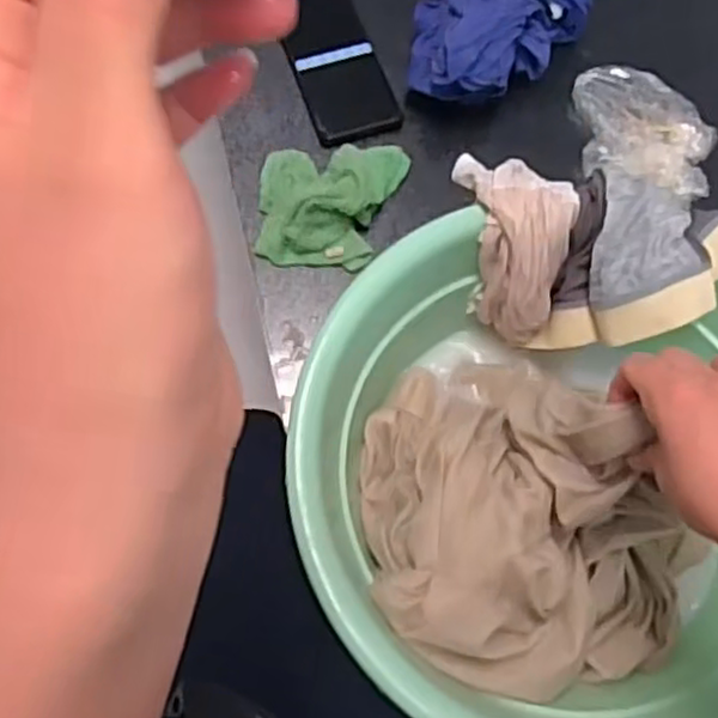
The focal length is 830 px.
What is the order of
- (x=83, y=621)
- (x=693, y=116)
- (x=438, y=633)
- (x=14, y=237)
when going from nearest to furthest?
(x=14, y=237) < (x=83, y=621) < (x=438, y=633) < (x=693, y=116)

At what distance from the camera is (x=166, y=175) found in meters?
0.135

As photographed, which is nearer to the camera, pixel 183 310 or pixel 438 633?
pixel 183 310

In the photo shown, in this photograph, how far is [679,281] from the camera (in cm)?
53.9

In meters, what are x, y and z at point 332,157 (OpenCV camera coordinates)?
(-0.023, -0.171, 0.696)

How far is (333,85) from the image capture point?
728 millimetres

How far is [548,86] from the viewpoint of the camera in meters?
0.754

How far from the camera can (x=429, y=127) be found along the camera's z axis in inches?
28.84

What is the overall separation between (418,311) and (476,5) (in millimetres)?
286

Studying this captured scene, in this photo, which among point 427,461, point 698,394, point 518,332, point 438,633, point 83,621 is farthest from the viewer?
point 518,332

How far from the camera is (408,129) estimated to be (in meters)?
0.727

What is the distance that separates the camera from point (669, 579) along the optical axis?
0.555 m

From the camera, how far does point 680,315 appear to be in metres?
0.534

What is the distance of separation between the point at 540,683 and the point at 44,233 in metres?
0.445

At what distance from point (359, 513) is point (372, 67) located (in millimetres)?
403

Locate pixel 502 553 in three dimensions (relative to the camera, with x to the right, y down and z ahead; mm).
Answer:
(82, 111, 485)

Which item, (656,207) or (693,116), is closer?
(656,207)

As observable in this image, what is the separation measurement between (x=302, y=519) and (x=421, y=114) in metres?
0.406

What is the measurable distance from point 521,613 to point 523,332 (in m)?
0.197

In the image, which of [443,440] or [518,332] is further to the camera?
[518,332]

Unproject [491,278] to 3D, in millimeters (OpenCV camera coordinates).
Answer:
(91, -56, 573)

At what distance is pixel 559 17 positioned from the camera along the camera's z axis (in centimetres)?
72.1

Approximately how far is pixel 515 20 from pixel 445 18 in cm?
5.8
